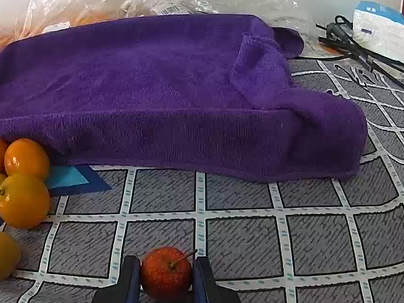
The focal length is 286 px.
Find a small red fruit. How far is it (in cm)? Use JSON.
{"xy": [166, 272], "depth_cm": 10.7}
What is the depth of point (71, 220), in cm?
16.0
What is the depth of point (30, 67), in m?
0.312
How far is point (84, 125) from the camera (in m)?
0.164
